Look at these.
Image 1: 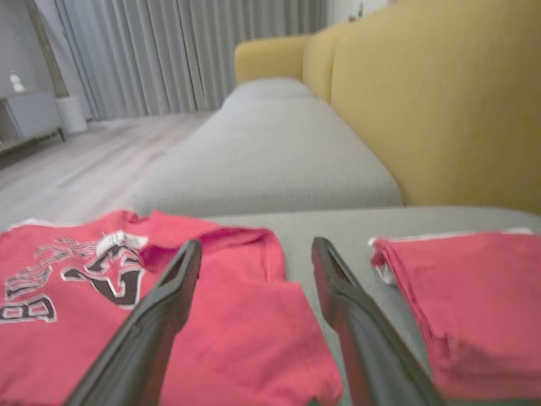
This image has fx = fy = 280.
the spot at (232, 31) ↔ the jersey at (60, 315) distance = 3.50 m
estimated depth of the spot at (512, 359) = 0.14 m
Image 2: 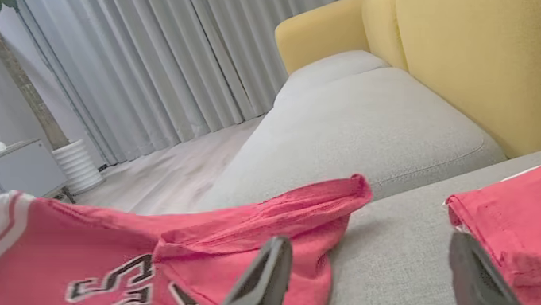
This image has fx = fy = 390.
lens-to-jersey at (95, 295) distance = 0.33 m
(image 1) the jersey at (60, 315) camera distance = 0.21 m
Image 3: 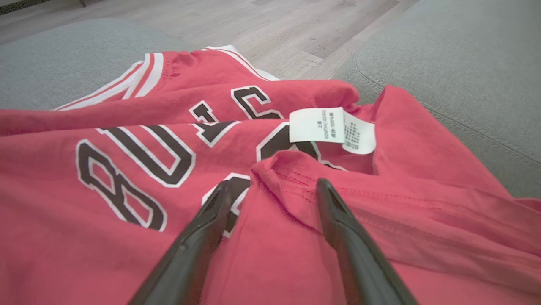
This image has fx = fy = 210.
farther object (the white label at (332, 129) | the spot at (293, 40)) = the spot at (293, 40)
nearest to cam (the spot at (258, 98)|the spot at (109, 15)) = the spot at (258, 98)
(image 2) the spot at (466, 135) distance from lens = 0.60 m
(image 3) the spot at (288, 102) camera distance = 0.16 m
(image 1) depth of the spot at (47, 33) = 2.57 m
